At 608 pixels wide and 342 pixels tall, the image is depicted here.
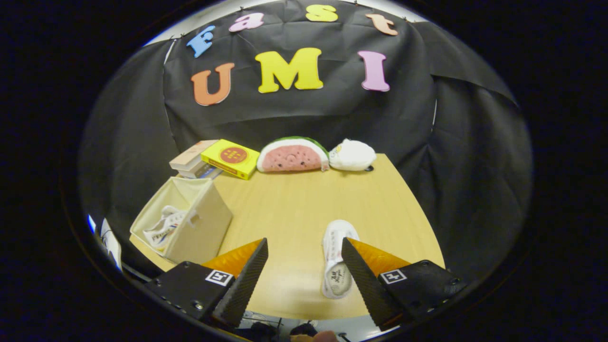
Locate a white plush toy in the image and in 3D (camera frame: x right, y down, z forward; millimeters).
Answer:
[352, 155], at (171, -82, 578)

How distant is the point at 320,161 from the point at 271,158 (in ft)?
0.651

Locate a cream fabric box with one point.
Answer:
[183, 223]

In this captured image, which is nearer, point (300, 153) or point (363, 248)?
point (363, 248)

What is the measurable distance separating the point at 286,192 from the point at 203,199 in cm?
29.2

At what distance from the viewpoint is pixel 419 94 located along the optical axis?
63.0 centimetres

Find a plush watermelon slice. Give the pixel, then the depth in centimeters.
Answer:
(293, 155), 59.7 centimeters

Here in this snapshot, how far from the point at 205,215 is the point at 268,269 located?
0.211 meters

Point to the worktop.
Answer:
[294, 204]

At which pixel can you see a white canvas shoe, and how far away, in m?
[336,259], 0.229 m

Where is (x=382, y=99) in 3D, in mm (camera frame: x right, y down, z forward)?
(423, -487, 697)

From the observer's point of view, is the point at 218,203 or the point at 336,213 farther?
the point at 336,213

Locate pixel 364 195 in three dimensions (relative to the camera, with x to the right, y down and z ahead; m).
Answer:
(0.193, 0.088, 0.503)

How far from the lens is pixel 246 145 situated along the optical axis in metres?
0.881

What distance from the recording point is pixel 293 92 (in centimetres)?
70.8

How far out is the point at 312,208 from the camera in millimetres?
466

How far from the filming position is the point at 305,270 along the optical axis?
0.903ft

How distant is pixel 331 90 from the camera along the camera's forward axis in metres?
0.696

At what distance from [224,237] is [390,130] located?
1.007m

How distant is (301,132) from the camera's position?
843 millimetres

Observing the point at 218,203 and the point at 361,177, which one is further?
the point at 361,177

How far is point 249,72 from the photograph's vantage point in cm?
62.4
